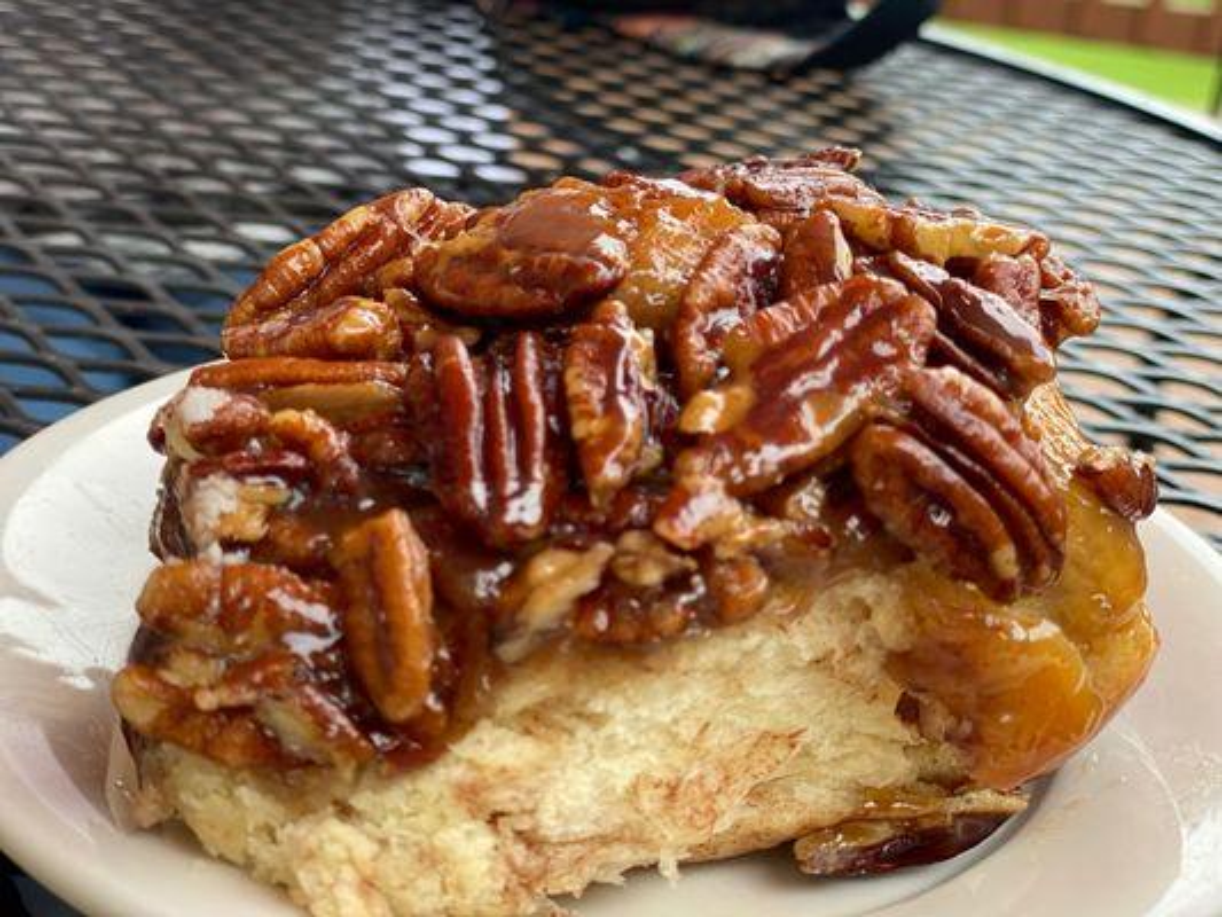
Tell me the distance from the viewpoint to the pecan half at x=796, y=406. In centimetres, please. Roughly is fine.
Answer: around 23 centimetres
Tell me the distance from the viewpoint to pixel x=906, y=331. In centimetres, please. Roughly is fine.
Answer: around 23 centimetres
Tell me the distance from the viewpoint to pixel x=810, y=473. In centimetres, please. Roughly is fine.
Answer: around 23 centimetres
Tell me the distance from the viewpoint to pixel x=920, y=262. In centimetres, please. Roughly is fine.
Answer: around 24 centimetres
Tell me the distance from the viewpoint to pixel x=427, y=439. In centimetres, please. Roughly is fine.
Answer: around 23 centimetres
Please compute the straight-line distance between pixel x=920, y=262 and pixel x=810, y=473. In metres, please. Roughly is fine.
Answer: around 0.03 metres
